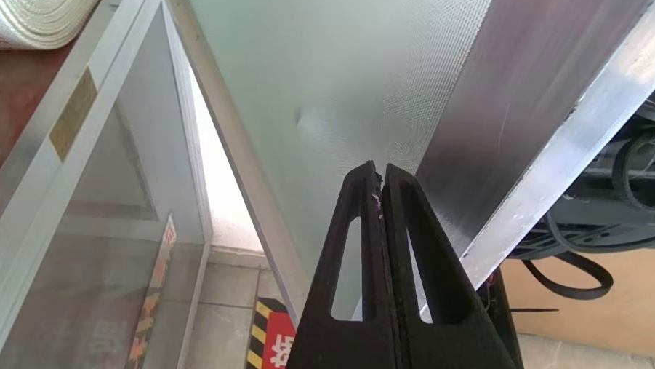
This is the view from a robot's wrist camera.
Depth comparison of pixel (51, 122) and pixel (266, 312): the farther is pixel (266, 312).
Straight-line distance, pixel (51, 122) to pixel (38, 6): 0.11 metres.
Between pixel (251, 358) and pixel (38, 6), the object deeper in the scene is pixel (251, 358).
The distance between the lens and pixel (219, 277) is 1.52 metres.
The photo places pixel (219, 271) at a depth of 1.53 metres.
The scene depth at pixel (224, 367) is 1.36 metres.
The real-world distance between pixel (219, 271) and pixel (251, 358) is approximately 0.30 metres.
